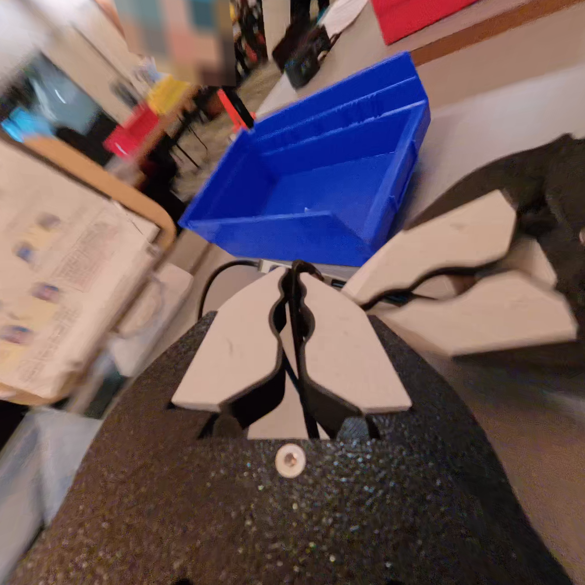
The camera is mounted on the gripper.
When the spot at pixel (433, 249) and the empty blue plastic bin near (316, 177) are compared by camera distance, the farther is the empty blue plastic bin near (316, 177).
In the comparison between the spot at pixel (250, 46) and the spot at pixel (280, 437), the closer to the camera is the spot at pixel (280, 437).
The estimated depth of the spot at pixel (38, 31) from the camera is four hundred eighty-one centimetres.
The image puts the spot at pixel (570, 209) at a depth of nine centimetres.
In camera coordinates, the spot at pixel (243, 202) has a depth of forty-four centimetres.
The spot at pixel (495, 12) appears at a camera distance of thirty-four centimetres.
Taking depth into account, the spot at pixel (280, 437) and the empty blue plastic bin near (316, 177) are thirty-eight centimetres apart.
